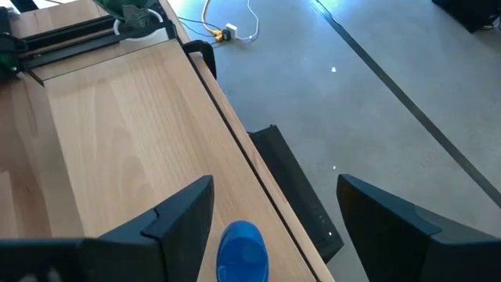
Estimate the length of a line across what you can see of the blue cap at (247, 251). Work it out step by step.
Physical size ~ 3.7 cm
Endpoints: (218, 251), (266, 251)
Apparent size = 266 - 218 = 48 px
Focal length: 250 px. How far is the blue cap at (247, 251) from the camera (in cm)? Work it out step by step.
Distance from the camera = focal length * physical size / apparent size = 250 * 3.7 / 48 = 19.3 cm
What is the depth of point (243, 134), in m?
0.36
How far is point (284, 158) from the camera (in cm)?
85.3
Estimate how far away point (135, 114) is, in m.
0.34
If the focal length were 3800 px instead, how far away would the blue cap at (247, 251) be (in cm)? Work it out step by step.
Distance from the camera = focal length * physical size / apparent size = 3800 * 3.7 / 48 = 292.9 cm
